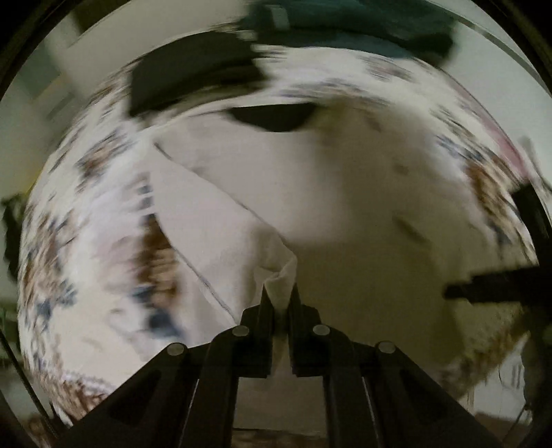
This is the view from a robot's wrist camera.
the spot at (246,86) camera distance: 384 mm
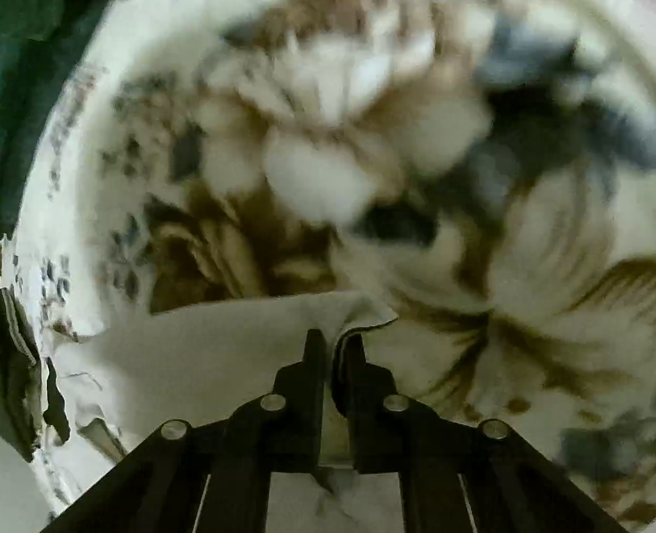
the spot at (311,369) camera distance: 95 mm
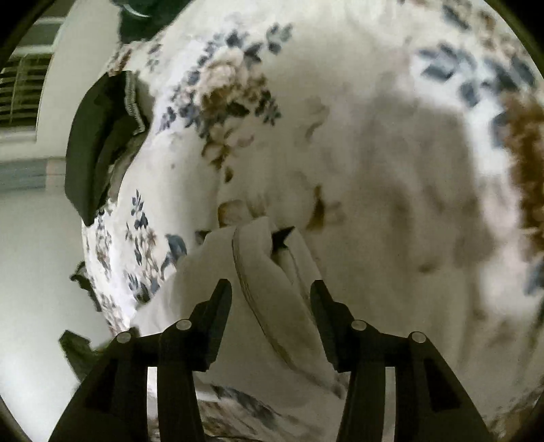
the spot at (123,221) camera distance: 351 mm
